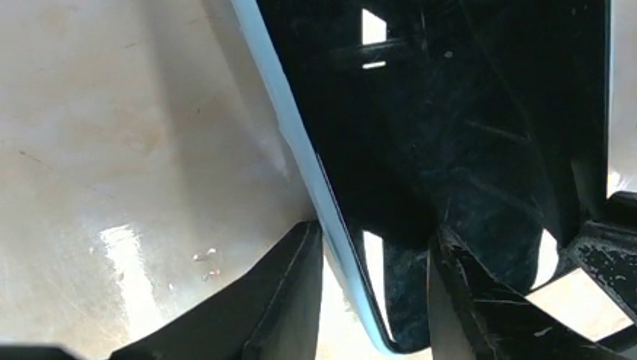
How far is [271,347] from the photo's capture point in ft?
0.267

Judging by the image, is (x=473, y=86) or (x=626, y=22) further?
(x=626, y=22)

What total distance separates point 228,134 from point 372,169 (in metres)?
0.030

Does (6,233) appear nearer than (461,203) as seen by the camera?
Yes

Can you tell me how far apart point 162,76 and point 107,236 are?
37 mm

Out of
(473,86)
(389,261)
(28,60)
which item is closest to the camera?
(28,60)

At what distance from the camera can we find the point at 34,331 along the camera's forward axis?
0.139m

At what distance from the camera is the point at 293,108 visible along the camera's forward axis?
117 mm

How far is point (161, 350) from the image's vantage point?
0.255ft

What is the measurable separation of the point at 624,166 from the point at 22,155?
166 mm

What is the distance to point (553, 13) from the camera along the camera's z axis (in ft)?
0.417

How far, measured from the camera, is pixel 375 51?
11.7cm

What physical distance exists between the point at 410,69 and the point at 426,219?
4.0cm

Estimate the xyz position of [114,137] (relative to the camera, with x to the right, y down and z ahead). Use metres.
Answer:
(-0.037, -0.008, 0.119)

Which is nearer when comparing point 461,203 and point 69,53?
point 69,53

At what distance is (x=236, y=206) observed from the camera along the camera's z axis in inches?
5.50

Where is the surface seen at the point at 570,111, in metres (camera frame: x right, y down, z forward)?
(0.060, -0.016, 0.144)

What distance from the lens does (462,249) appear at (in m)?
0.124

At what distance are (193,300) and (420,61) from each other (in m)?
0.077

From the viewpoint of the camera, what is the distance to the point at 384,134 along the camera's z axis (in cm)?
12.8

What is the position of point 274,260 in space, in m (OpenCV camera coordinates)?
(-0.008, 0.015, 0.119)

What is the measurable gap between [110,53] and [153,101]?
0.012 meters

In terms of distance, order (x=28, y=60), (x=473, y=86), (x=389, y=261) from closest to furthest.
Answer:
1. (x=28, y=60)
2. (x=473, y=86)
3. (x=389, y=261)
